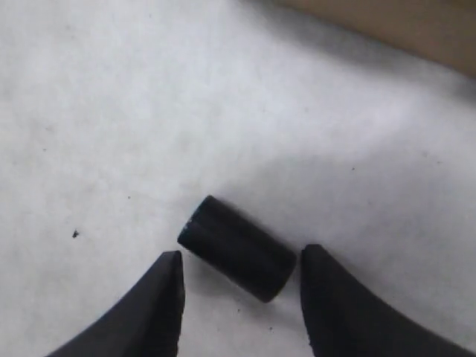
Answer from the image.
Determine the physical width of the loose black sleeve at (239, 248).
approx. 1.8 cm

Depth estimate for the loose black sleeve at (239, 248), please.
approx. 11.2 cm

